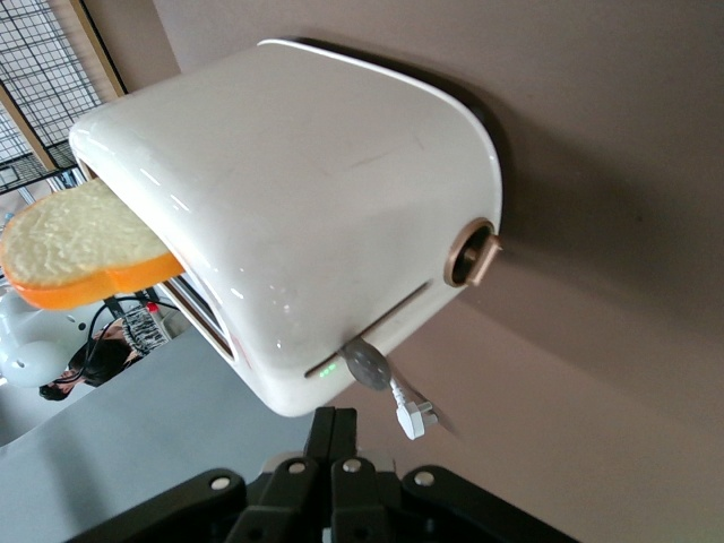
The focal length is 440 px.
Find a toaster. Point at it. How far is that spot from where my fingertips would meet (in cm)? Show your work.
Where the fingertips would meet: at (339, 422), depth: about 15.5 cm
Toaster: at (320, 189), depth: about 17.5 cm
Forward = object depth - fingertip depth = 17.5 - 15.5 = 2.0 cm
Right of the fingertips: about -0.9 cm
Down from the fingertips: about -8.7 cm
Distance = sqrt(forward^2 + right^2 + down^2) = sqrt(2.0^2 + (-0.9)^2 + (-8.7)^2) = 9.0 cm
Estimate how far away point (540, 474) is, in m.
0.382
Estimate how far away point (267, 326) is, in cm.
16.6
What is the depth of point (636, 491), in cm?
29.8
